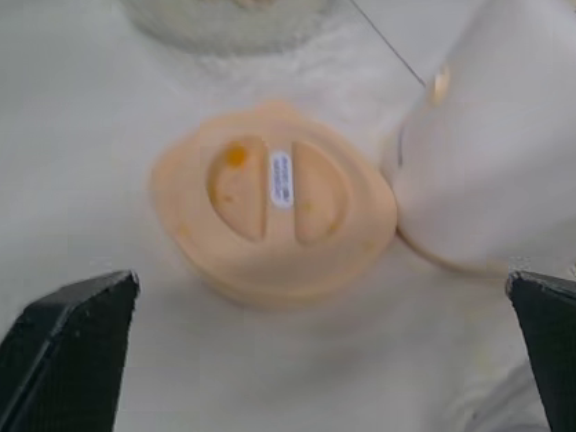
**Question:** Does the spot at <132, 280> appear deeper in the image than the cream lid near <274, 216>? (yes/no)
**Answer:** No

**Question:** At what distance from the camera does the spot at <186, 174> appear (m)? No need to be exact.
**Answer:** ~0.30 meters

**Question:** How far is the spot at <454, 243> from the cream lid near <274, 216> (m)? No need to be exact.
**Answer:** ~0.10 meters

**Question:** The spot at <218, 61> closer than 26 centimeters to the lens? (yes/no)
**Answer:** No

